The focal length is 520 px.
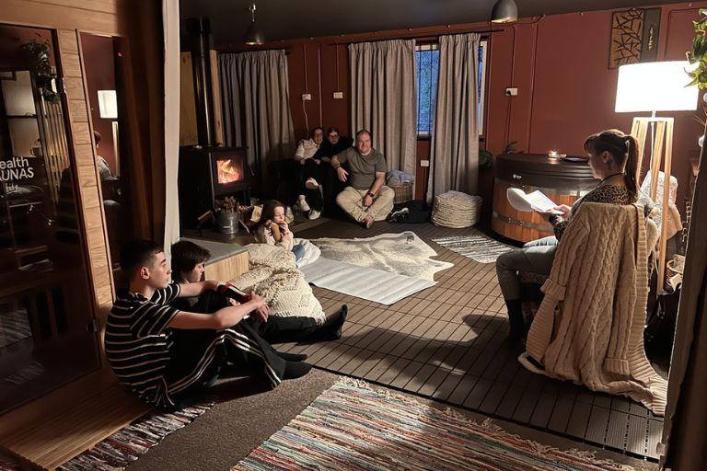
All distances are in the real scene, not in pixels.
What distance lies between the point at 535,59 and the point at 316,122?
2.86 m

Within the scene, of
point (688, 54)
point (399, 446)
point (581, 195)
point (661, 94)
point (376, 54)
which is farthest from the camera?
point (376, 54)

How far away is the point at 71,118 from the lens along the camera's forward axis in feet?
6.68

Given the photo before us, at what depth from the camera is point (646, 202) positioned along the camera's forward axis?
2.56 m

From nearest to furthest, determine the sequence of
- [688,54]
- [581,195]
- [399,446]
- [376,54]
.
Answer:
1. [399,446]
2. [688,54]
3. [581,195]
4. [376,54]

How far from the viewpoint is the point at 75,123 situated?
80.8 inches

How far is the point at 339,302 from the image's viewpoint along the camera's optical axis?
3387 millimetres

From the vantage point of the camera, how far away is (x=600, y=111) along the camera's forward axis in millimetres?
5266

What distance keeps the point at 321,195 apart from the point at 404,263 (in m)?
2.00

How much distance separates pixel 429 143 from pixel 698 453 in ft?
17.8

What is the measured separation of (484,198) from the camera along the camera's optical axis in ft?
20.0

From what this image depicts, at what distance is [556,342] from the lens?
2350mm

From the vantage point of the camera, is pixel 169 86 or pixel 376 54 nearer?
pixel 169 86

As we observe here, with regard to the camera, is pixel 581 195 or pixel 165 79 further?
pixel 581 195

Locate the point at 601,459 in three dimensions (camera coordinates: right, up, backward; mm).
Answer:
(882, -797, -1859)

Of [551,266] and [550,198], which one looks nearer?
[551,266]

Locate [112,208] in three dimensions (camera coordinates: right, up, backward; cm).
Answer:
(-110, 12, -240)

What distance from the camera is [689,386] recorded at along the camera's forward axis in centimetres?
116

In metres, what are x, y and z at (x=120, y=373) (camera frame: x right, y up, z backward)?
(-0.94, -0.56, -2.10)

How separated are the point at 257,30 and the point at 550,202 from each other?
151 inches

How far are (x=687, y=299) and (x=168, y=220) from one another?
1.97 m

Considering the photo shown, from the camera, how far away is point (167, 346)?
83.9 inches

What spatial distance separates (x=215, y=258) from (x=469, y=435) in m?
1.84
